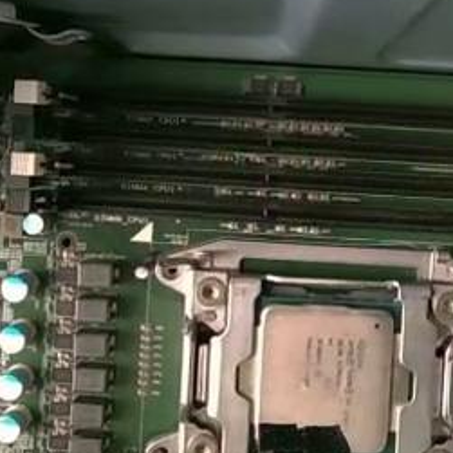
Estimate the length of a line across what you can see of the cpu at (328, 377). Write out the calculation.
Real span ≈ 4.0 cm
Edge pixels: (251, 371), (390, 382)
Span in the image = sqrt((390 - 251)^2 + (382 - 371)^2) = 139 px
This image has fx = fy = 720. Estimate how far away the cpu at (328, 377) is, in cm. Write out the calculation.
Depth = focal length * real span / span in the image = 720 * 4.0 / 139 = 20.7 cm
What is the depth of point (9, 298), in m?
0.208
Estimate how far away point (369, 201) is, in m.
0.212
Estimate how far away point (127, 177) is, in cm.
21.4
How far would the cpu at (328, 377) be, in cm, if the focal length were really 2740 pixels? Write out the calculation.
Depth = focal length * real span / span in the image = 2740 * 4.0 / 139 = 78.8 cm
